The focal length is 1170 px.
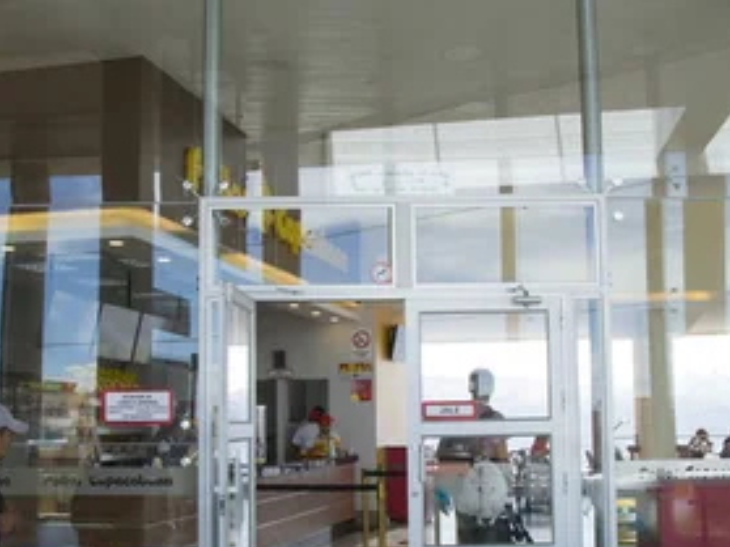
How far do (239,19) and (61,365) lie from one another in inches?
89.7

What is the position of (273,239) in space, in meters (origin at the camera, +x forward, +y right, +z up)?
(6.26, -0.49, 0.18)

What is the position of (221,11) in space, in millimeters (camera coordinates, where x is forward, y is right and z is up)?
(6664, -820, 1490)

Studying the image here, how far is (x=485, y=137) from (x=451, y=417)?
176 cm

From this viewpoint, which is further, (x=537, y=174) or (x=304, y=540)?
(x=304, y=540)

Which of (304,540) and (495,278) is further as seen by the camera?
(304,540)

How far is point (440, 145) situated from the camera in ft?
22.3

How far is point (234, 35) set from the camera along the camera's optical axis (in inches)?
270

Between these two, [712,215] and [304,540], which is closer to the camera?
[712,215]

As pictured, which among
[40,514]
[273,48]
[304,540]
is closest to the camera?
[40,514]

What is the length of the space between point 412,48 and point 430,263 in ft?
6.17

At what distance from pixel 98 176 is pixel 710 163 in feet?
11.4

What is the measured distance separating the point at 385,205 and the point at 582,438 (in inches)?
63.8

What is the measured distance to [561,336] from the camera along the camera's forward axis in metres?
6.12

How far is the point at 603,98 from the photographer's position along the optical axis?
663 centimetres

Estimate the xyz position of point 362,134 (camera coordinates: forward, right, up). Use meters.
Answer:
(6.85, -0.02, 0.81)

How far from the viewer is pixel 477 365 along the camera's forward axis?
6.08m

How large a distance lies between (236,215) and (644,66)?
8.44 ft

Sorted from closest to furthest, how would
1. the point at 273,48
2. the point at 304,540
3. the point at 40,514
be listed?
the point at 40,514 < the point at 273,48 < the point at 304,540

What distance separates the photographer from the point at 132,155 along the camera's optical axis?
21.8 ft

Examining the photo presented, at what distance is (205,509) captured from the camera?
18.9 feet

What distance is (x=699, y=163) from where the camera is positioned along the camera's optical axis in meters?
6.65

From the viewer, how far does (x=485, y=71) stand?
7229mm
